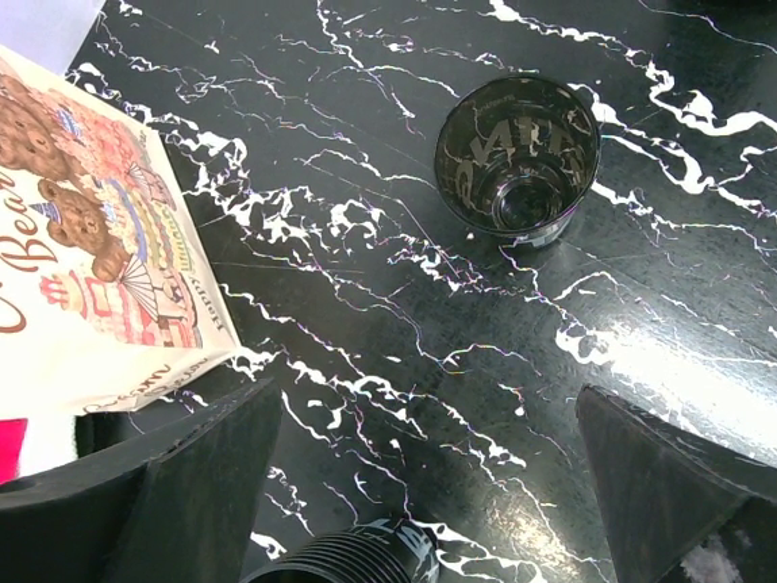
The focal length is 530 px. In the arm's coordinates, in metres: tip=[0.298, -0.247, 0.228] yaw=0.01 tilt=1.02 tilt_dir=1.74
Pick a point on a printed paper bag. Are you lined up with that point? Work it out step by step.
Printed paper bag: pixel (115, 318)
Spot straight below the gripper: (505, 400)
Gap right in the picture: about -0.211 m
Gap up in the picture: about 0.043 m
Picture right, in the arm's axes = (cos(yaw), sin(yaw)) = (cos(0.01), sin(0.01)) = (1.000, 0.010)
Picture up, in the arm's axes = (-sin(yaw), cos(yaw)) = (-0.010, 1.000)
Move = gap right * picture right + gap up * picture up = -0.211 * (1.000, 0.010) + 0.043 * (-0.010, 1.000) = (-0.211, 0.041) m
Target = tip + move = (0.298, -0.247) + (-0.211, 0.041) = (0.087, -0.206) m
Length of the move = sqrt((-0.211)^2 + 0.041^2) = 0.215 m
Lined up (within 0.02 m)? 0.215 >= 0.02, so no
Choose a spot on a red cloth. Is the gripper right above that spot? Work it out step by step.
Red cloth: pixel (14, 429)
Spot straight below the gripper: (505, 400)
Gap right in the picture: about -0.370 m
Gap up in the picture: about -0.027 m
Picture right, in the arm's axes = (cos(yaw), sin(yaw)) = (cos(0.01), sin(0.01)) = (1.000, 0.010)
Picture up, in the arm's axes = (-sin(yaw), cos(yaw)) = (-0.010, 1.000)
Move = gap right * picture right + gap up * picture up = -0.370 * (1.000, 0.010) + (-0.027) * (-0.010, 1.000) = (-0.370, -0.031) m
Target = tip + move = (0.298, -0.247) + (-0.370, -0.031) = (-0.072, -0.278) m
Length of the move = sqrt((-0.370)^2 + (-0.031)^2) = 0.371 m
Lined up (within 0.02 m)? 0.371 >= 0.02, so no
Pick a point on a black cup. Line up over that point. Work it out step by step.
Black cup: pixel (518, 152)
Spot straight below the gripper: (505, 400)
Gap right in the picture: about 0.012 m
Gap up in the picture: about 0.165 m
Picture right, in the arm's axes = (cos(yaw), sin(yaw)) = (cos(0.01), sin(0.01)) = (1.000, 0.010)
Picture up, in the arm's axes = (-sin(yaw), cos(yaw)) = (-0.010, 1.000)
Move = gap right * picture right + gap up * picture up = 0.012 * (1.000, 0.010) + 0.165 * (-0.010, 1.000) = (0.010, 0.165) m
Target = tip + move = (0.298, -0.247) + (0.010, 0.165) = (0.308, -0.082) m
Length of the move = sqrt(0.010^2 + 0.165^2) = 0.165 m
Lined up before moving (within 0.02 m)? 0.165 >= 0.02, so no
